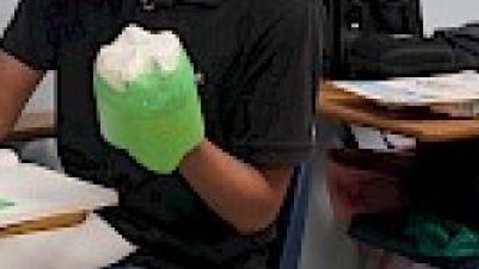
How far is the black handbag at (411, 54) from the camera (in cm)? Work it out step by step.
Edges: (342, 61), (477, 61)
Actual span ≈ 25.7 cm
Apparent span = 477 - 342 = 135 px
Focal length ≈ 1160 px
Distance = focal length × actual span / apparent span = 1160 × 25.7 / 135 = 220.8 cm
